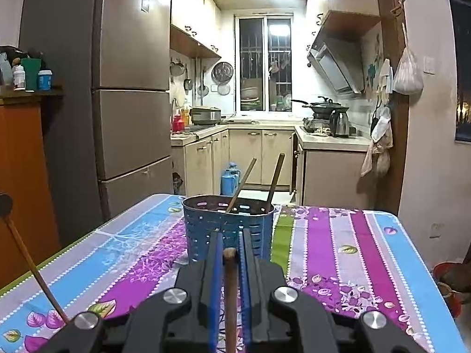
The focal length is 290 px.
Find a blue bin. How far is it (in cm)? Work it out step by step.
Position in the image: (204, 213)
Opposite edges: (186, 227), (272, 227)
Span in the image = 272 - 186 = 86 px
Physical span ≈ 14.2 cm
Distance from the camera = focal length · physical span / span in the image = 290 · 14.2 / 86 = 47.9 cm
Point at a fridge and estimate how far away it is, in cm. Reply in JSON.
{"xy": [98, 24], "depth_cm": 88.7}
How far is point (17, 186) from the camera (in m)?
0.840
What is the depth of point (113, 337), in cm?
6.5
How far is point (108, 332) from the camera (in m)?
0.067
